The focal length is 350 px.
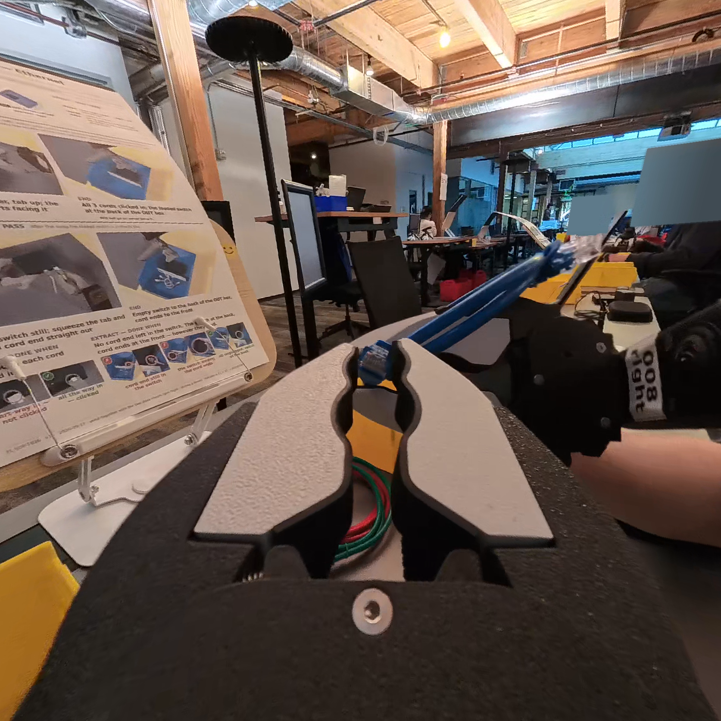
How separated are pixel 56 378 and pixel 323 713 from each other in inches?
15.70

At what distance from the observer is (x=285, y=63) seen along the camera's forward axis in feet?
12.354

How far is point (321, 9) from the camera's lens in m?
3.586

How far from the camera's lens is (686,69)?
409.1cm

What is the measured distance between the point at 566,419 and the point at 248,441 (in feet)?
0.532

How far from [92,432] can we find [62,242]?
0.188 meters

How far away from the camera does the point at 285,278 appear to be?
2.147m

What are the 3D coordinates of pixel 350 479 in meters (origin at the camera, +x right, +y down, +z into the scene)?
(-0.002, 0.025, 0.073)

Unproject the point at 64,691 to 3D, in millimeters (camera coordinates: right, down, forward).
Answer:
(-38, 43, 46)

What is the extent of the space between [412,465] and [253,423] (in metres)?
0.041

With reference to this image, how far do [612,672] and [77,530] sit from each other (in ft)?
1.748

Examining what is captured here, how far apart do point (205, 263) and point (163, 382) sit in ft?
0.548

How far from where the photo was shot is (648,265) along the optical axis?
5.949 feet

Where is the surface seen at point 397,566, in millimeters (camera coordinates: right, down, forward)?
(39, 205, 338)

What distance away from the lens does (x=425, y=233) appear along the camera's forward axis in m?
4.694

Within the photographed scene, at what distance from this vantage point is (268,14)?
376.4 centimetres

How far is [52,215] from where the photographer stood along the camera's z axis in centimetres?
35.8

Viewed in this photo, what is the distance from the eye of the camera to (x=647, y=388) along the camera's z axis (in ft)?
0.514
